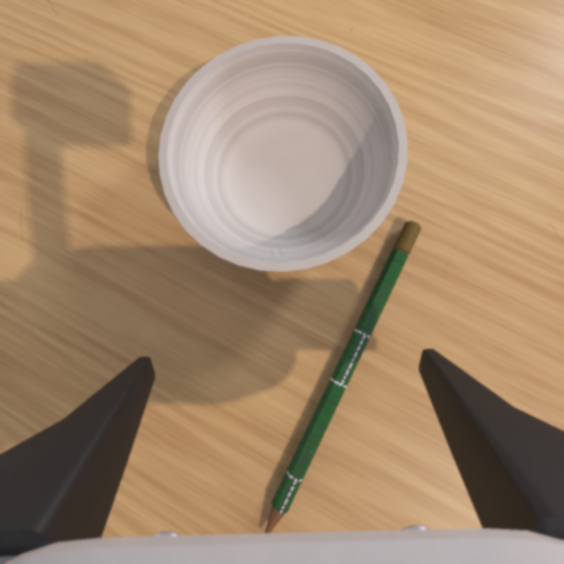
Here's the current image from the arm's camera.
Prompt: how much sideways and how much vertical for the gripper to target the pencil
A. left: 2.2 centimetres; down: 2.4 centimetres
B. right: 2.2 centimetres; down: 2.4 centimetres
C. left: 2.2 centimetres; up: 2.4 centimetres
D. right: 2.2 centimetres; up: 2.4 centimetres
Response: B

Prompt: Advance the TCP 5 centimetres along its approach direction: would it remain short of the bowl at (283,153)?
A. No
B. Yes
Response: B

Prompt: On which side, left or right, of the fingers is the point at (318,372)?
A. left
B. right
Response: B

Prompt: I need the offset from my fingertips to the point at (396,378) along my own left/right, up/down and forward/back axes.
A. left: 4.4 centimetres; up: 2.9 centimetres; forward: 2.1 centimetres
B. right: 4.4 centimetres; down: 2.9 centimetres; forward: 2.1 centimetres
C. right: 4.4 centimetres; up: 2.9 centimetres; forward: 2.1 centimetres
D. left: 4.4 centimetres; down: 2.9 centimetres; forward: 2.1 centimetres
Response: B

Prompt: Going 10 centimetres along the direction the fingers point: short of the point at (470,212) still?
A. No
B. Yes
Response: A

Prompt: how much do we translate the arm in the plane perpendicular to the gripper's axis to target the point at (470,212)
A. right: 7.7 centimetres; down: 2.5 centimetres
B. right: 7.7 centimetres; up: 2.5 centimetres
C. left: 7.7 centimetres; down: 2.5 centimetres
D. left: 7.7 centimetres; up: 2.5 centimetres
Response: B

